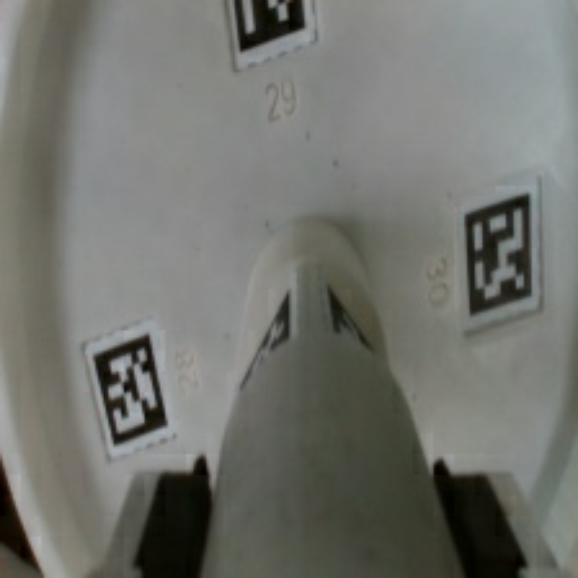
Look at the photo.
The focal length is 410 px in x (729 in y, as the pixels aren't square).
Based on this photo, what's the distance between pixel (403, 323) and pixel (468, 380) in inches? Just the number. 1.0
Based on this photo, what's the distance between pixel (367, 189) and pixel (458, 73) in inches? Just the number. 1.3
Based on this photo, what's the distance between pixel (398, 50) and pixel (496, 468) in inches? Just the number. 3.5
Depth of pixel (468, 380) from the viewer in inches? Just the number. 5.5
